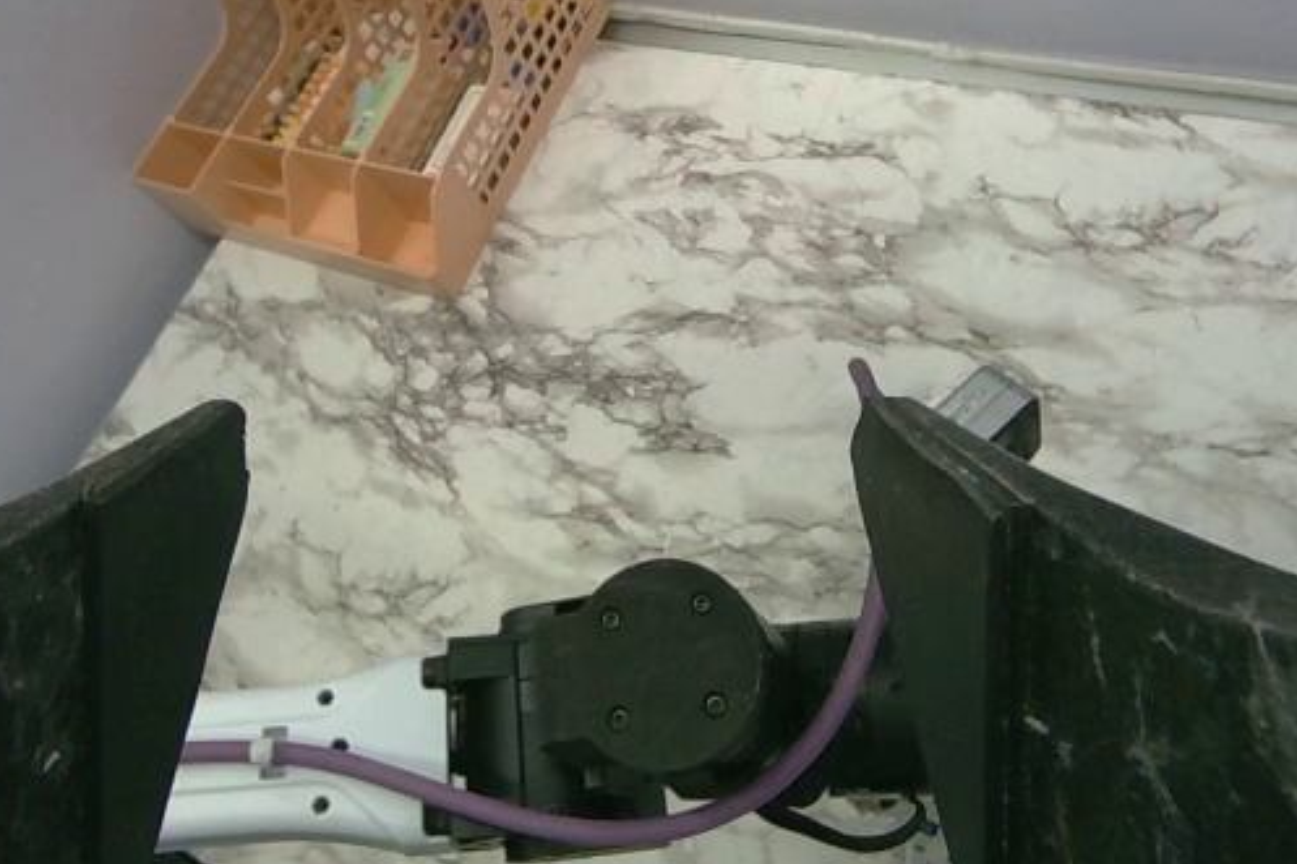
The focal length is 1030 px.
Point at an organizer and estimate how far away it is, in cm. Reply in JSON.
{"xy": [416, 1], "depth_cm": 82.3}
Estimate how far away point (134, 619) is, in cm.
11.1
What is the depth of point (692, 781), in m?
0.29
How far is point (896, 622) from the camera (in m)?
0.13
